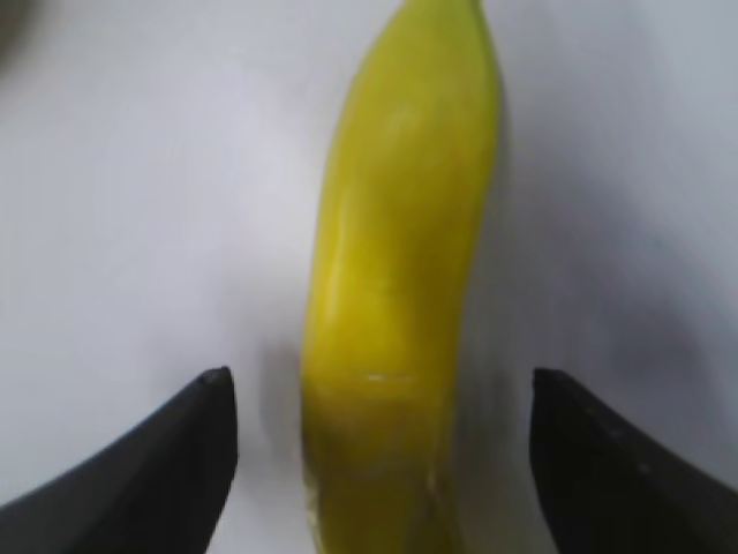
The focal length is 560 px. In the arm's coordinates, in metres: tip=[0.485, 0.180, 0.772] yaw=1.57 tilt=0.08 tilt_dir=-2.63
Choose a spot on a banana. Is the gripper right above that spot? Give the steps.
Banana: at (411, 158)
Spot straight below the gripper: (382, 414)
Offset right in the image: about 0.004 m
Offset up in the image: about 0.054 m
Image right, in the arm's axes = (cos(yaw), sin(yaw)) = (cos(1.57), sin(1.57)) = (0.001, 1.000)
Image up, in the arm's axes = (-sin(yaw), cos(yaw)) = (-1.000, 0.001)
Move = offset right * image right + offset up * image up = 0.004 * (0.001, 1.000) + 0.054 * (-1.000, 0.001) = (-0.054, 0.004) m
Goal = tip + move = (0.485, 0.180) + (-0.054, 0.004) = (0.431, 0.184) m
Length of the move = sqrt((-0.054)^2 + 0.004^2) = 0.054 m
Lined up (within 0.02 m)? 0.054 >= 0.02, so no
